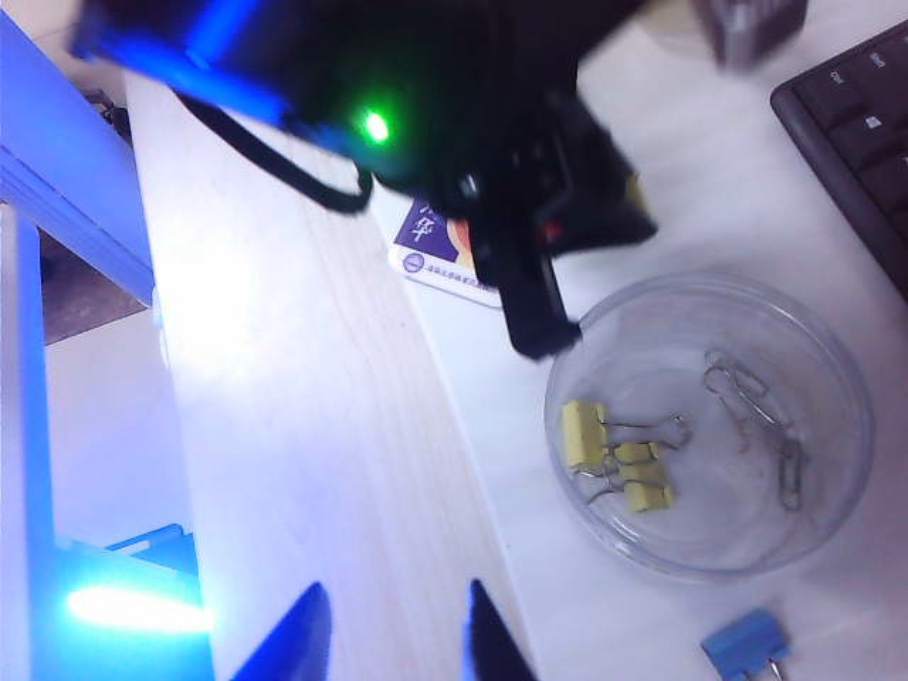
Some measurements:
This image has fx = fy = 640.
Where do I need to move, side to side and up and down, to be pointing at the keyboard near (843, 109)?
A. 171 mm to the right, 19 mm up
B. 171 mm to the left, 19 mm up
A. 171 mm to the right, 19 mm up
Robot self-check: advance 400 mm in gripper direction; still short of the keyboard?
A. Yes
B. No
B. No
